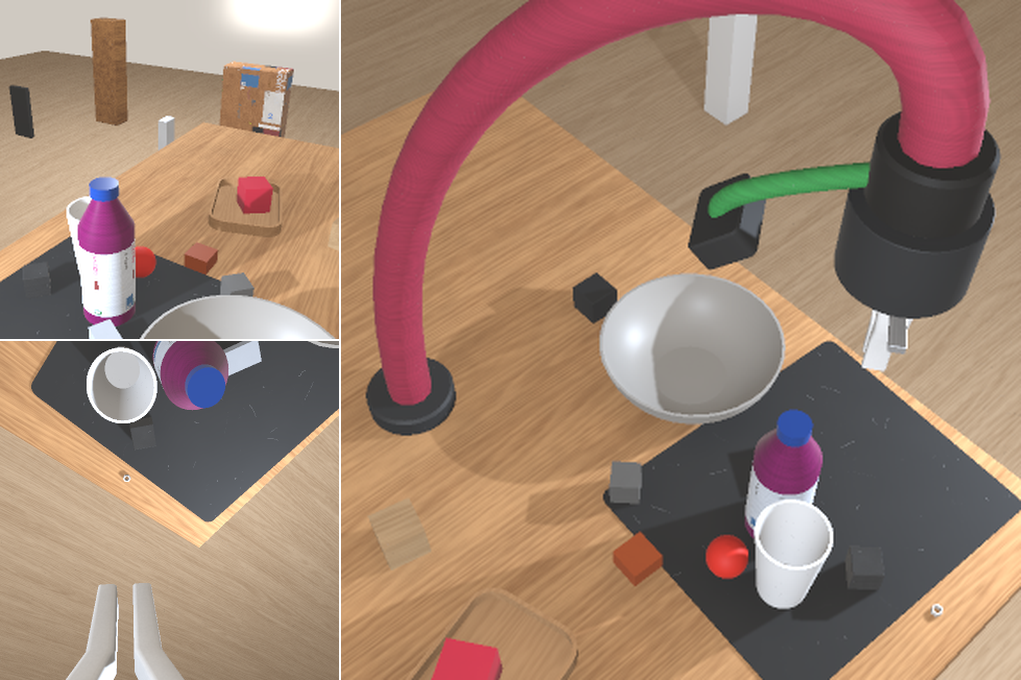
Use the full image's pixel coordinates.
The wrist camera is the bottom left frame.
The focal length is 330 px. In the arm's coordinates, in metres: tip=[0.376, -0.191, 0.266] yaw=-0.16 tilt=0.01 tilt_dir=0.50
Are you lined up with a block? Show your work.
Block: at (243, 355)
Going straight down, the gripper lands at: (124, 399)
Gap right in the image ≈ 0.138 m
Gap up in the image ≈ 0.041 m
Image right, in the arm's axes = (cos(yaw), sin(yaw)) = (cos(-0.16), sin(-0.16)) = (0.987, -0.159)
Image up, in the arm's axes = (-sin(yaw), cos(yaw)) = (0.159, 0.987)
Move = gap right × image right + gap up × image up = 0.138 × (0.987, -0.159) + 0.041 × (0.159, 0.987) = (0.143, 0.019) m
Goal = tip + move = (0.376, -0.191) + (0.143, 0.019) = (0.519, -0.172) m
Length of the move = √(0.143² + 0.019²) = 0.144 m
Lined up (within 0.02 m)? 0.144 ≥ 0.02, so no
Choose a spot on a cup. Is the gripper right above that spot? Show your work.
Cup: at (121, 385)
Going straight down, the gripper lands at: (124, 399)
Gap right in the image ≈ -0.003 m
Gap up in the image ≈ 0.008 m
Image right, in the arm's axes = (cos(yaw), sin(yaw)) = (cos(-0.16), sin(-0.16)) = (0.987, -0.159)
Image up, in the arm's axes = (-sin(yaw), cos(yaw)) = (0.159, 0.987)
Move = gap right × image right + gap up × image up = -0.003 × (0.987, -0.159) + 0.008 × (0.159, 0.987) = (-0.002, 0.008) m
Goal = tip + move = (0.376, -0.191) + (-0.002, 0.008) = (0.374, -0.183) m
Length of the move = √((-0.002)² + 0.008²) = 0.008 m
Lined up (within 0.02 m)? 0.008 < 0.02, so yes
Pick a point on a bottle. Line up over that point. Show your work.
Bottle: at (188, 365)
Going straight down, the gripper lands at: (124, 399)
Gap right in the image ≈ 0.055 m
Gap up in the image ≈ 0.050 m
Image right, in the arm's axes = (cos(yaw), sin(yaw)) = (cos(-0.16), sin(-0.16)) = (0.987, -0.159)
Image up, in the arm's axes = (-sin(yaw), cos(yaw)) = (0.159, 0.987)
Move = gap right × image right + gap up × image up = 0.055 × (0.987, -0.159) + 0.050 × (0.159, 0.987) = (0.062, 0.041) m
Goal = tip + move = (0.376, -0.191) + (0.062, 0.041) = (0.438, -0.150) m
Length of the move = √(0.062² + 0.041²) = 0.074 m
Lined up already (within 0.02 m)? 0.074 ≥ 0.02, so no
